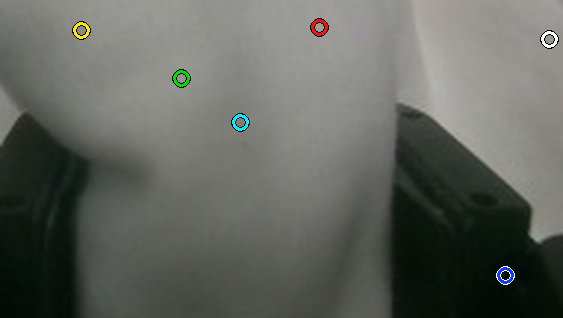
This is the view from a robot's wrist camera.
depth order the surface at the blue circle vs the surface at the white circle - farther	The surface at the white circle
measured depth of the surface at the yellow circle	0.071 meters
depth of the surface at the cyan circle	0.079 meters
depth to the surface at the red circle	0.085 meters
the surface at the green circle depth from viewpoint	0.076 meters
